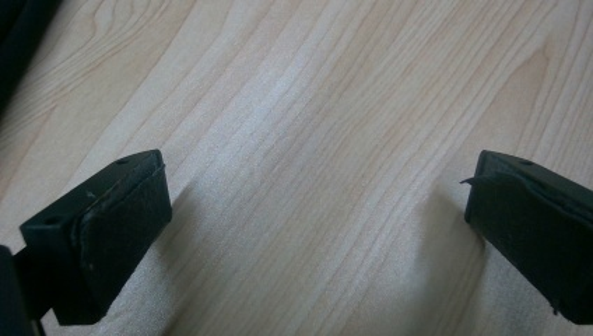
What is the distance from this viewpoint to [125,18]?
0.417 feet

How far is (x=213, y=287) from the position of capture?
87mm

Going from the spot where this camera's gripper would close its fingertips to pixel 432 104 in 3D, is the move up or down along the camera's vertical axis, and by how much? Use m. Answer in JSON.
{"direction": "up", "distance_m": 0.026}

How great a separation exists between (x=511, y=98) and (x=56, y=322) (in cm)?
16.0

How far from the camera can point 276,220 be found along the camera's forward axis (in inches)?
3.74

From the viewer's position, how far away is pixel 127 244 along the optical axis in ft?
0.22

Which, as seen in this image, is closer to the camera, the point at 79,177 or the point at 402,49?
the point at 79,177

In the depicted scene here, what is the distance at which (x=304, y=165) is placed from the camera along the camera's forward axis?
102 millimetres

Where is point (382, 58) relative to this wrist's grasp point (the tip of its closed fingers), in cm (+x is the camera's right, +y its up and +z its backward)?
(2.4, 4.5, -0.8)

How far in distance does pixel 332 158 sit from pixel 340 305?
46mm

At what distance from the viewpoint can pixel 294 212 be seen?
96 millimetres

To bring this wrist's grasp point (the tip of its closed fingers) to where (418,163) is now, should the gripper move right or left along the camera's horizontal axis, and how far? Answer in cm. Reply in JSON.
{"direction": "right", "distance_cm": 3.1}

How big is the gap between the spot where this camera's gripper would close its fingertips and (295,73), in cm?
4.0

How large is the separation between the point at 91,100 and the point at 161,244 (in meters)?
0.06

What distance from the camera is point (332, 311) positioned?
85 millimetres

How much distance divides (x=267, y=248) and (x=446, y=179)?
0.206ft

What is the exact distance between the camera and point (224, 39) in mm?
123

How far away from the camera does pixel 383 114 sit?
110 mm

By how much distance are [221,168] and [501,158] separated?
8.0 cm

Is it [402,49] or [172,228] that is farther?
[402,49]

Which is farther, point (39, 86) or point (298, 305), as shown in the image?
point (39, 86)

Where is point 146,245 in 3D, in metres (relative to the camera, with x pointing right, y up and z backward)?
(-0.036, -0.019, -0.073)

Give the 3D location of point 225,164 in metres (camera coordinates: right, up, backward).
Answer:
(-0.024, 0.001, -0.102)

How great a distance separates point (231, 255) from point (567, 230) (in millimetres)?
80

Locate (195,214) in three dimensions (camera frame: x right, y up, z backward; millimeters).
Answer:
(-32, -15, -96)
